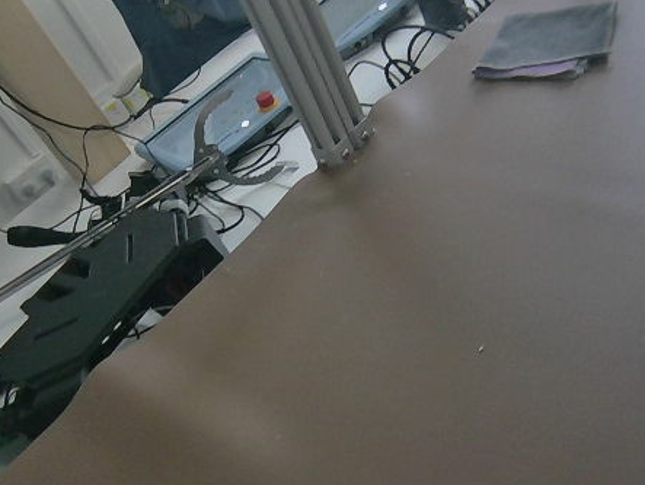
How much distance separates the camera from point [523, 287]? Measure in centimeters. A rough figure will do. I'd estimate 47 centimeters.
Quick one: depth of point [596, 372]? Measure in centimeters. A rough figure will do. That's 41 centimeters.
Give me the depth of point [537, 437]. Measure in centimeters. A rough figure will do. Roughly 40 centimeters.
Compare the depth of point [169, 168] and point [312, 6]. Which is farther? Point [169, 168], by depth.
